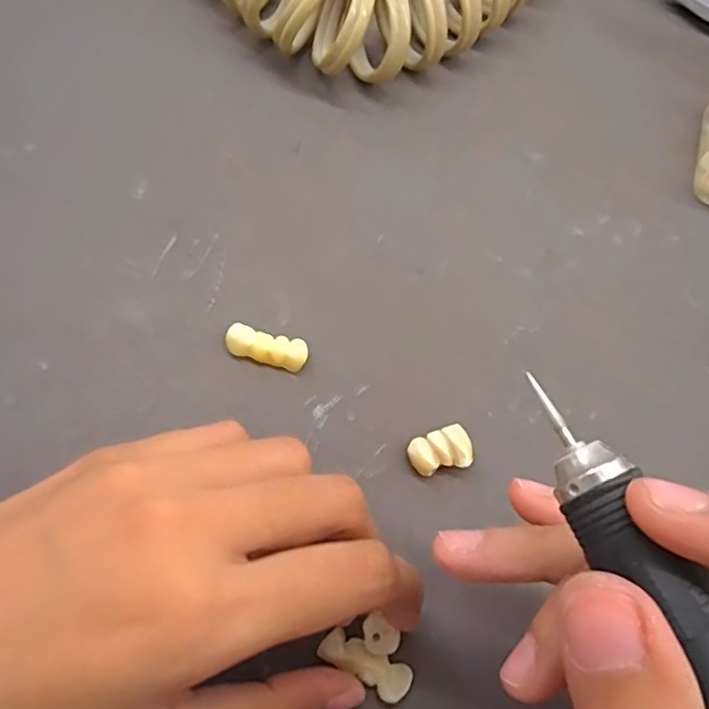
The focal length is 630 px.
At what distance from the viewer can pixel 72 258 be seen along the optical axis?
0.230m

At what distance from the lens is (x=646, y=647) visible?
99mm

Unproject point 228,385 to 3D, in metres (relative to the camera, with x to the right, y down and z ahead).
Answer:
(-0.043, 0.010, 0.215)

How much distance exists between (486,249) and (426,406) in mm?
64

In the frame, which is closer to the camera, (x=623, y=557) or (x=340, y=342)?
(x=623, y=557)

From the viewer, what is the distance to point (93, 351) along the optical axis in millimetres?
220

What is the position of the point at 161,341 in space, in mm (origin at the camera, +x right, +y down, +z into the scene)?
(-68, -5, 221)

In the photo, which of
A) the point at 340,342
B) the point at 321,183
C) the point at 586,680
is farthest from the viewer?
the point at 321,183

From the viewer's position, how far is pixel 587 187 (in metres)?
0.246

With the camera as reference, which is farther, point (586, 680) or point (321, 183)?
point (321, 183)

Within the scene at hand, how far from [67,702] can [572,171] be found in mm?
236

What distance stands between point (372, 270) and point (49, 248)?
0.390 feet

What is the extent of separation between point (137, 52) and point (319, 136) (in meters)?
0.086

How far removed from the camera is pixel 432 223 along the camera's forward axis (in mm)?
236

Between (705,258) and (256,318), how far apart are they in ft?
0.556

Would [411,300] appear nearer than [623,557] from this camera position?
No

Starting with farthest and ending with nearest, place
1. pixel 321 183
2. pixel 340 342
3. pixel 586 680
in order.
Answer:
pixel 321 183 → pixel 340 342 → pixel 586 680

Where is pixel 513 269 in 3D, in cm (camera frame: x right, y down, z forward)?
(5.8, -3.1, 23.2)

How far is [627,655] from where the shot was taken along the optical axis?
0.100 meters

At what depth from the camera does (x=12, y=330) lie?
0.726 feet

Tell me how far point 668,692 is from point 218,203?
205 millimetres

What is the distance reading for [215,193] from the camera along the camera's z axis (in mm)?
240

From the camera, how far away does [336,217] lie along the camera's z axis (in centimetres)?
23.9
